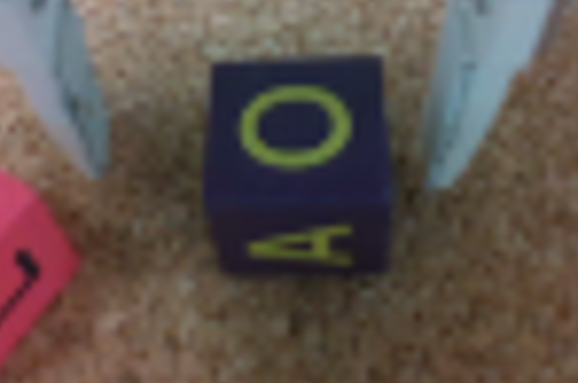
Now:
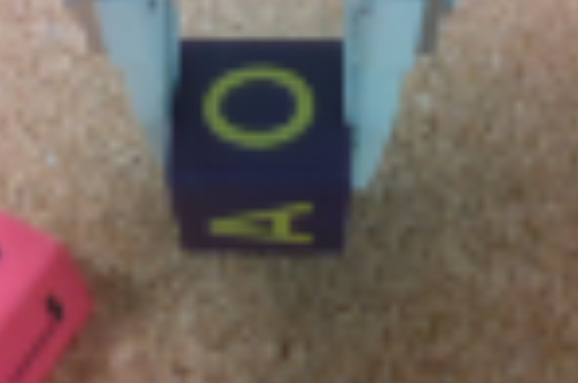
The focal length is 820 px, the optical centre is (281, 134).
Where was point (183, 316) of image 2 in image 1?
[182, 283]
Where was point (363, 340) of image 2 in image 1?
[388, 320]
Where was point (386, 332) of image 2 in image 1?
[416, 313]
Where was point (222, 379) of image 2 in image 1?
[221, 356]
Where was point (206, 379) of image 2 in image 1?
[203, 355]
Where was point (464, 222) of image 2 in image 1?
[516, 191]
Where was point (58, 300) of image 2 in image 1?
[34, 257]
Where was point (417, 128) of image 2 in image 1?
hidden
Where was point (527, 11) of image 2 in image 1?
out of view
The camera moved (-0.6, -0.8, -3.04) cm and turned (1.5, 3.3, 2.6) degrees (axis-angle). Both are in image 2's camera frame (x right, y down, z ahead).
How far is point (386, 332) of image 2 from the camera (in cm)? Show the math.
In image 1: (416, 313)
Lens distortion: small
Without the rotation = (416, 313) rotated by (-1.5, -3.3, -2.6) degrees = (377, 329)
Disparity in x = 377 − 386 = -9 px, too small to triangulate
Estimated depth ≈ 20.5 cm
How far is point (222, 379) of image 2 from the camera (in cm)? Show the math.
In image 1: (221, 356)
Lens distortion: small
Without the rotation = (221, 356) rotated by (-1.5, -3.3, -2.6) degrees = (183, 384)
Disparity in x = 183 − 222 = -39 px
Pixels from centre = 183 − 281 = -98 px
Depth = (focal length × move right − pixels from centre × move ahead) ÷ disparity = (820 × (-0.6) − (-98) × (-3.04)) ÷ (-39) = (-492 − 297.92) ÷ (-39) = -789.92 ÷ (-39) = 20.3 cm
